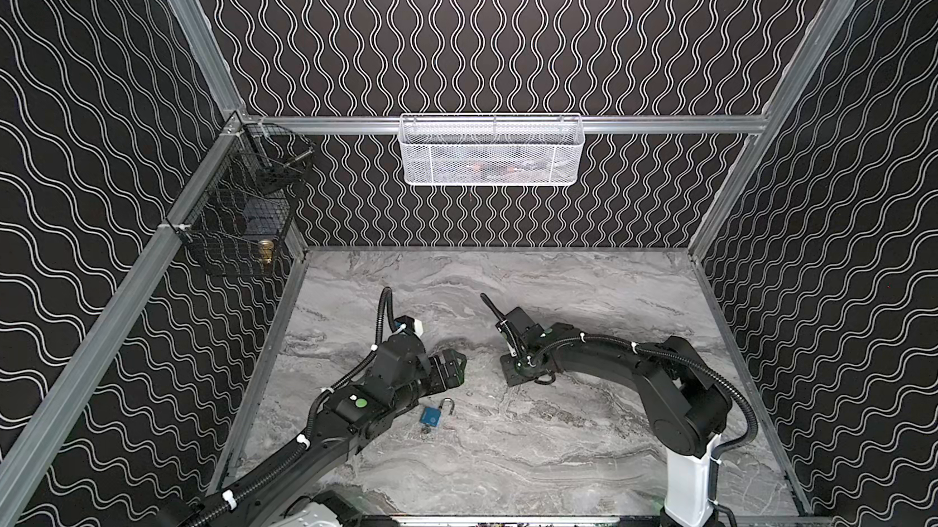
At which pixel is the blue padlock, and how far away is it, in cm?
(431, 416), 90.2 cm
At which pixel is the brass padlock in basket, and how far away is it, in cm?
(267, 246), 82.6 cm
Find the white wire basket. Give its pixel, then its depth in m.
(541, 154), 0.958 m
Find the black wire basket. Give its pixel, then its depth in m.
(237, 223), 0.945 m
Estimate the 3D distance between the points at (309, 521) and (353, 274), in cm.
69.1
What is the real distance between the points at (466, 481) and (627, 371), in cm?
44.2
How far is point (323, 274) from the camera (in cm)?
116.4
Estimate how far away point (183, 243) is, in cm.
72.2
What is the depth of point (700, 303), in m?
1.11
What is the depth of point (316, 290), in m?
1.13
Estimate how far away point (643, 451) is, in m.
0.86
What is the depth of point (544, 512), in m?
0.80
